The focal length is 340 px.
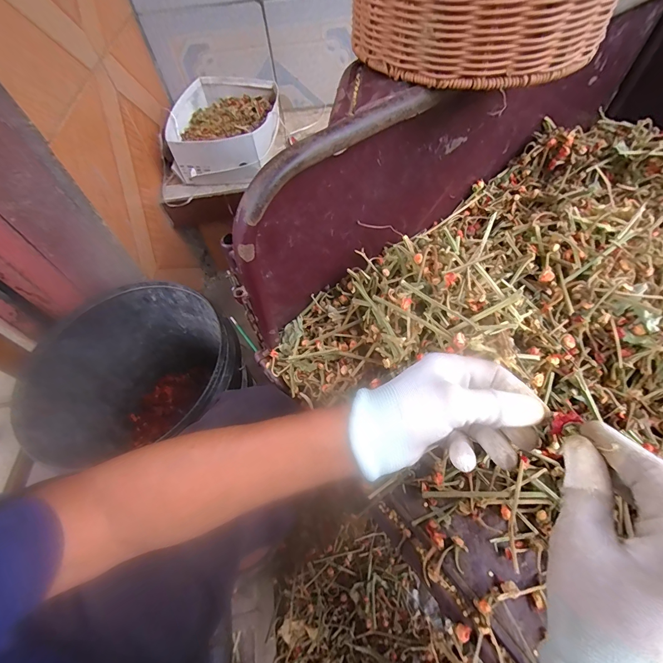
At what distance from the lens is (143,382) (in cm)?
71.6

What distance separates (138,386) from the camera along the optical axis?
28.05 inches

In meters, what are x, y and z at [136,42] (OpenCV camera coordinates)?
(-0.458, -0.679, 0.796)

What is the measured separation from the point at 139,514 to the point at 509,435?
28.2cm

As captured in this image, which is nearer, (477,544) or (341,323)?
(477,544)

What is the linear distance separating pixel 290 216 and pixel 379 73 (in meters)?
0.15

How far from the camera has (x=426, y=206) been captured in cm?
47.9

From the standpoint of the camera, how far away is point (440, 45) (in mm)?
263

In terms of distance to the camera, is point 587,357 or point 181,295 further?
point 181,295

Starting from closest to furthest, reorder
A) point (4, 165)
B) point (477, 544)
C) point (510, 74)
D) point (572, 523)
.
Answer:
point (572, 523) < point (510, 74) < point (477, 544) < point (4, 165)

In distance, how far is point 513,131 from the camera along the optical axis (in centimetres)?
47.2

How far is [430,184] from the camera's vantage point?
0.43 m

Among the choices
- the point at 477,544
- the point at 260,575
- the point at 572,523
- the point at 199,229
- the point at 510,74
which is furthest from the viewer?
the point at 199,229

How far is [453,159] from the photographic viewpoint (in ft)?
1.39

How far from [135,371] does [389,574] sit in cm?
61.3

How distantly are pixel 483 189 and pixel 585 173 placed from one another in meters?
0.14

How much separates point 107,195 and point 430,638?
36.05 inches

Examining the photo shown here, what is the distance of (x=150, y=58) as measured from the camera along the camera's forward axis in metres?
0.87

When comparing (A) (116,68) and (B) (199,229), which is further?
(B) (199,229)

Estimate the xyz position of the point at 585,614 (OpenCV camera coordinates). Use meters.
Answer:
(0.125, 0.140, 0.167)

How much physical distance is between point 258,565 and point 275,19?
3.954 feet

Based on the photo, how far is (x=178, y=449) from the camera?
0.26 m

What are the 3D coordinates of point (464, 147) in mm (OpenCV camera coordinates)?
(164, -227, 419)
